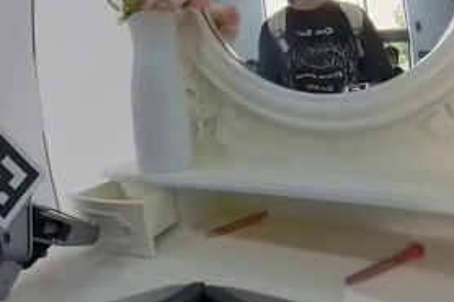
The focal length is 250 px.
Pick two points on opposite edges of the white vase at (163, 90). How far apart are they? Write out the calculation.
Actual span ≈ 7.9 cm
Edge pixels: (131, 94), (184, 88)
Span in pixels = √((184 − 131)² + (94 − 88)²) = 53 px
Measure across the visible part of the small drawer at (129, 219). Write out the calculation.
Actual span ≈ 12.8 cm
Edge pixels: (78, 211), (170, 226)
Span in pixels = √((170 − 78)² + (226 − 211)²) = 93 px
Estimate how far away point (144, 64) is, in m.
0.331
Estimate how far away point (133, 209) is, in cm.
28.9
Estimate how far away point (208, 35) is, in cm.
36.7
